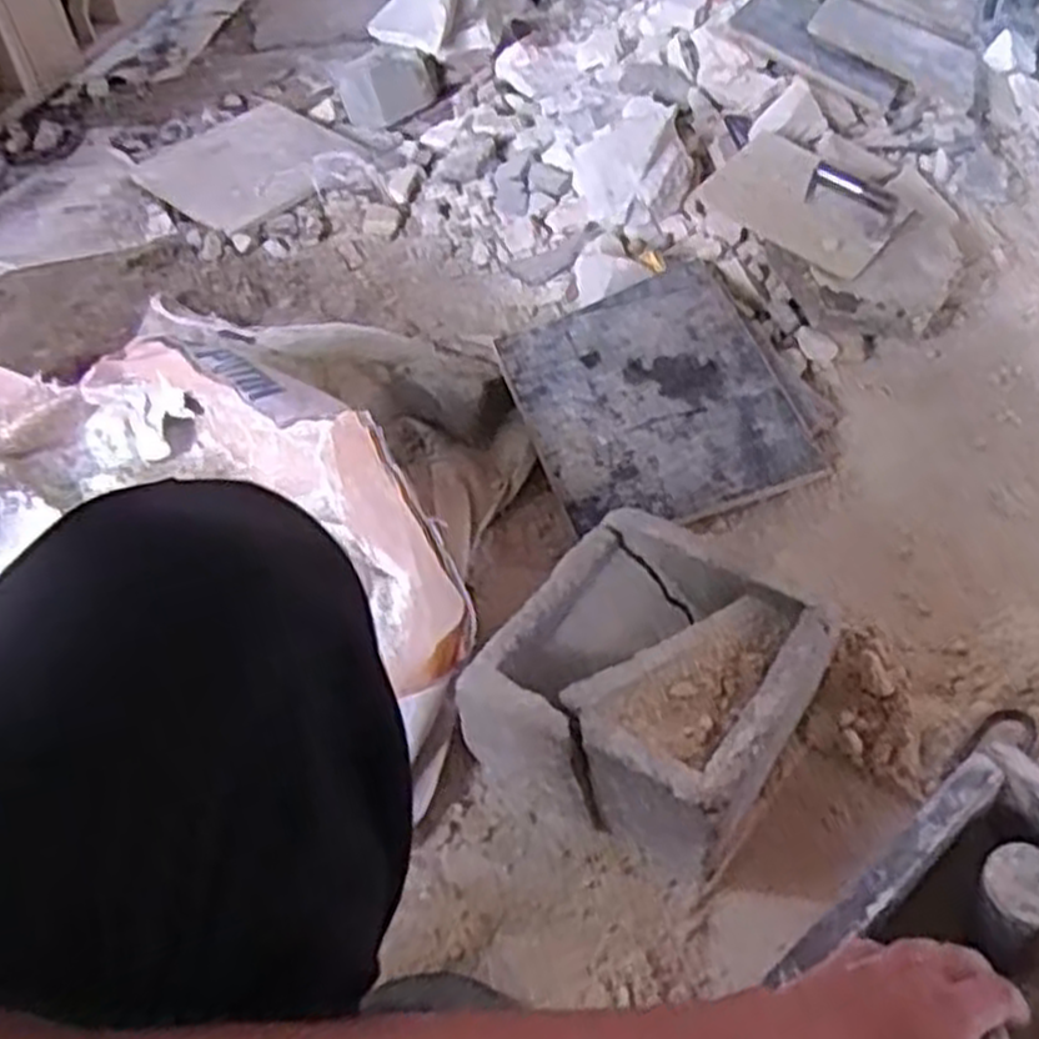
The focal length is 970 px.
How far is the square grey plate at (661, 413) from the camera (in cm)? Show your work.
Edge pixels: (557, 498), (807, 388)
True span ≈ 27.1 cm
Apparent span = √((807 − 557)² + (498 − 388)²) = 273 px
Depth = focal length × true span ÷ apparent span = 970 × 27.1 ÷ 273 = 96.3 cm
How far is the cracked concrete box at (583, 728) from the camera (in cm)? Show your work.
Edge pixels: (693, 533), (538, 818)
True span ≈ 23.9 cm
Apparent span = √((693 − 538)² + (818 − 533)²) = 324 px
Depth = focal length × true span ÷ apparent span = 970 × 23.9 ÷ 324 = 71.6 cm
